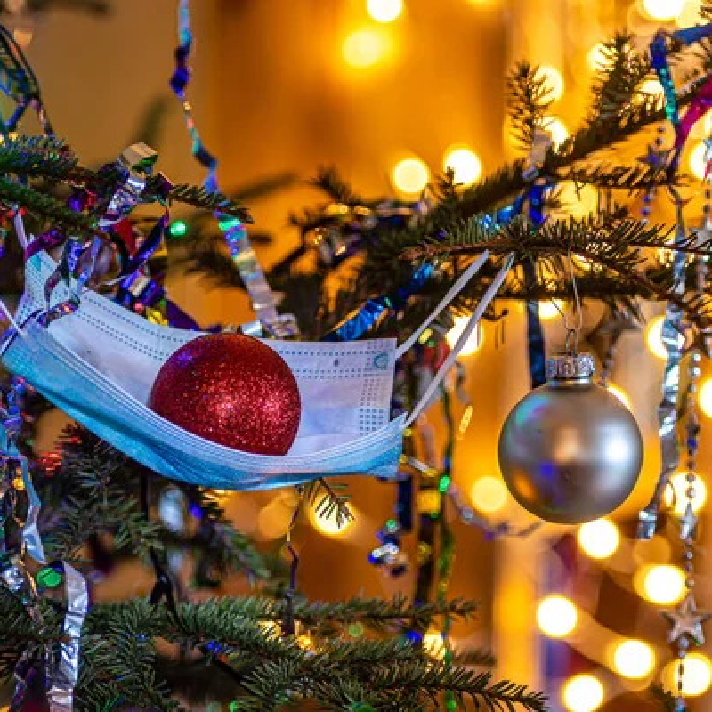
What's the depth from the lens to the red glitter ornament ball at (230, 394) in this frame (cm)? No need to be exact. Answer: Depth: 61 cm.
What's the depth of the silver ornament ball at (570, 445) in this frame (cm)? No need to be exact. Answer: Depth: 60 cm.
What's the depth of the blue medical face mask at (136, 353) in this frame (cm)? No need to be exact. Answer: Depth: 64 cm.
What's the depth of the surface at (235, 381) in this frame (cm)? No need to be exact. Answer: Depth: 61 cm.
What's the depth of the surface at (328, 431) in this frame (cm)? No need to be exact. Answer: Depth: 65 cm.
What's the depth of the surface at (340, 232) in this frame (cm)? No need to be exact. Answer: Depth: 76 cm.
